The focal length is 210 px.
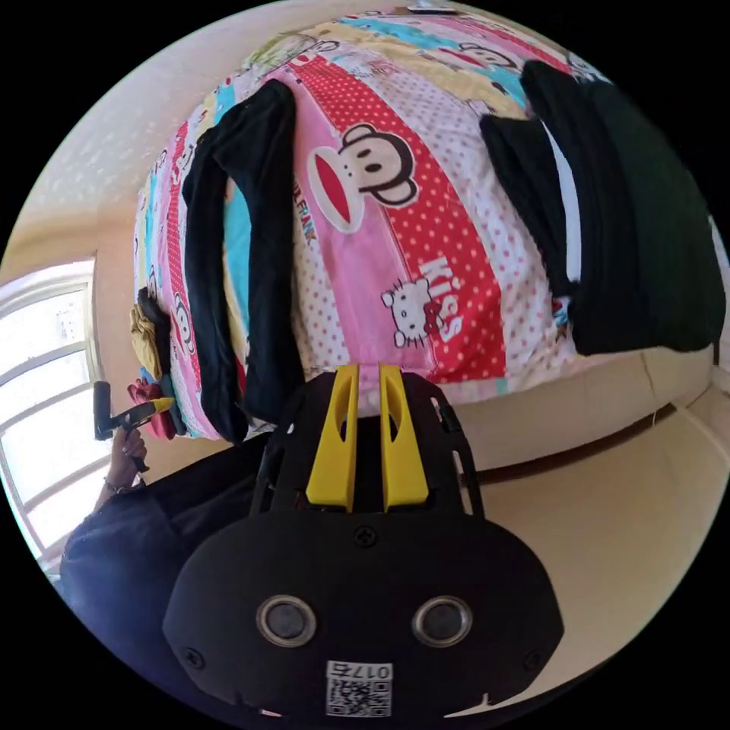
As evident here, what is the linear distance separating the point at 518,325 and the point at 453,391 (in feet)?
0.392

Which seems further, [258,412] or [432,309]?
[258,412]

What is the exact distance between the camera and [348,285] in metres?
0.283

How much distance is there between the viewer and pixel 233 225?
338 mm

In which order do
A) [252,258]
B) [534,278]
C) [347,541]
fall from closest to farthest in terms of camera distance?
[347,541], [534,278], [252,258]

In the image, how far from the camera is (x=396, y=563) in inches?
1.50

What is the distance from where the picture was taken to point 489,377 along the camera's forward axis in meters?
0.246

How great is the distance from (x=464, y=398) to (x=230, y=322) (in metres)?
0.464

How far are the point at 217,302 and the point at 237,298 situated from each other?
67 mm

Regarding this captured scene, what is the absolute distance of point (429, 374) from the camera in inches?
10.16

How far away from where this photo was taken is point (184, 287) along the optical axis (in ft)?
1.458

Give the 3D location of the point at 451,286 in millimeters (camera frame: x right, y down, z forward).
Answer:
(105, -106, 237)

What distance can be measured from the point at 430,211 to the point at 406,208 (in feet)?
0.109

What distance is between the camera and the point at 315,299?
30.8 centimetres

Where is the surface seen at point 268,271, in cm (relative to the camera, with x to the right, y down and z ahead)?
(-15.8, -16.4, 30.3)

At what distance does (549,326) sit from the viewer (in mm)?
201

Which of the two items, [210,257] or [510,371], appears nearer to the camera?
[510,371]

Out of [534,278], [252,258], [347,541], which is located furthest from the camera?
[252,258]

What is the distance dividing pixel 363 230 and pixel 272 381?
0.898ft

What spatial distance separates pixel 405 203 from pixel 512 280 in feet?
0.565

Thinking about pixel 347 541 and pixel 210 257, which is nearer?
pixel 347 541

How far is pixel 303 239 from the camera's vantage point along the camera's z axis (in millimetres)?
297

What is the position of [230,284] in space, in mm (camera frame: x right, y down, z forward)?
(-283, -183, 368)
